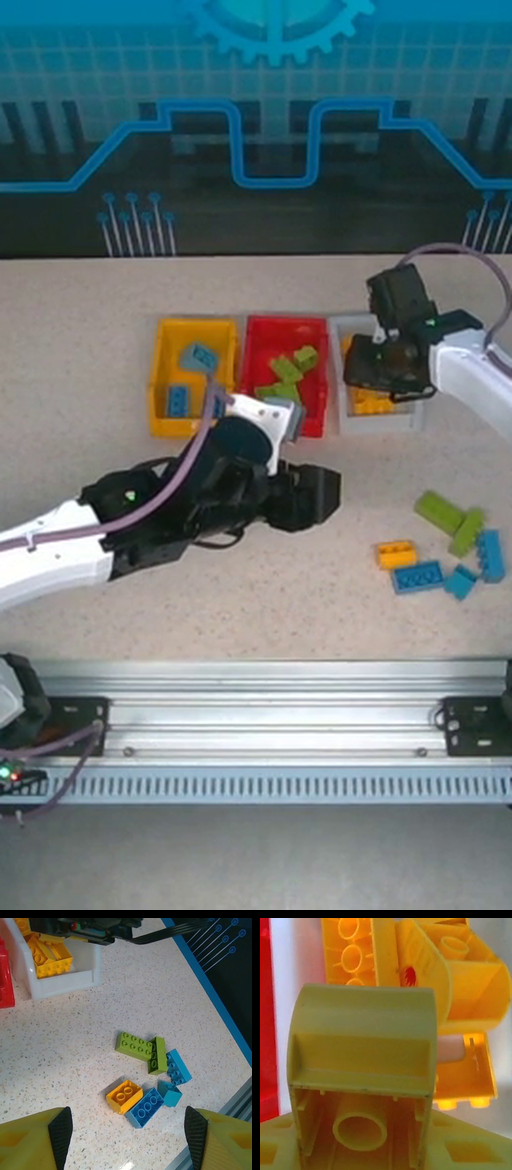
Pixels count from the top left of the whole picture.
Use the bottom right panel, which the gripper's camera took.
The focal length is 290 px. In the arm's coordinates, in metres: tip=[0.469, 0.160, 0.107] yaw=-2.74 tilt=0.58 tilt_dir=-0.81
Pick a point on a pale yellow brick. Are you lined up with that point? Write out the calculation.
Pale yellow brick: pixel (363, 1036)
Where the gripper would land: (361, 1124)
Gap right in the picture: about 0.008 m
Gap up in the picture: about 0.027 m
Picture right, in the arm's axes = (cos(yaw), sin(yaw)) = (cos(-2.74), sin(-2.74)) = (-0.920, -0.391)
Picture up, in the arm's axes = (-sin(yaw), cos(yaw)) = (0.391, -0.920)
Move = gap right * picture right + gap up * picture up = 0.008 * (-0.920, -0.391) + 0.027 * (0.391, -0.920) = (0.003, -0.028) m
Target = tip + move = (0.469, 0.160) + (0.003, -0.028) = (0.472, 0.132) m
Distance to move = sqrt(0.003^2 + (-0.028)^2) = 0.028 m
Lined up (within 0.02 m)? 0.028 >= 0.02, so no
